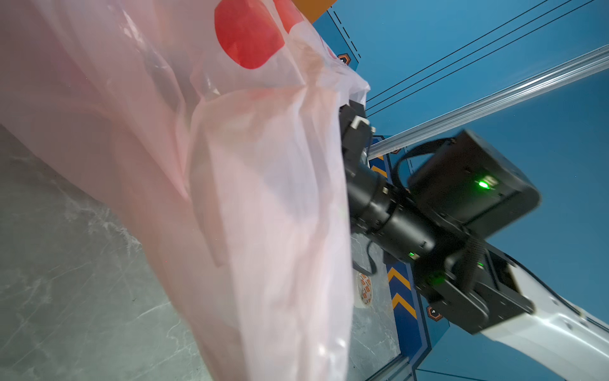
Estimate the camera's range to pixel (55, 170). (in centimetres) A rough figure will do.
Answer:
19
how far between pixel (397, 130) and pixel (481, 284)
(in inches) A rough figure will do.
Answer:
33
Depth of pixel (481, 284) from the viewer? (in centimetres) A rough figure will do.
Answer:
17
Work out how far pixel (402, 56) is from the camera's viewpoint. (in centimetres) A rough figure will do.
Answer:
61
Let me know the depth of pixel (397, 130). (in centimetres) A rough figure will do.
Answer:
90
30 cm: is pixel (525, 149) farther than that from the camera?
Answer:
Yes
